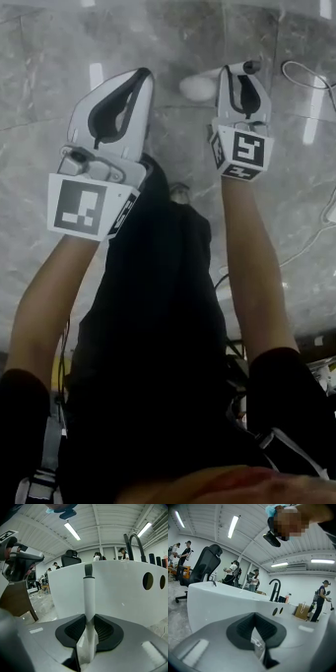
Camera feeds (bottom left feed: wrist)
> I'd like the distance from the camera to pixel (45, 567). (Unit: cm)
429.0 centimeters
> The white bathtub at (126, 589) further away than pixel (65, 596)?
No
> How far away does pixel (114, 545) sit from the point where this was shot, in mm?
2269 millimeters
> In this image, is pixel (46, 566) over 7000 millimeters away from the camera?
No
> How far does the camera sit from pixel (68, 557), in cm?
90.3 centimeters
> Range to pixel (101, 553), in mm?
2691 millimeters
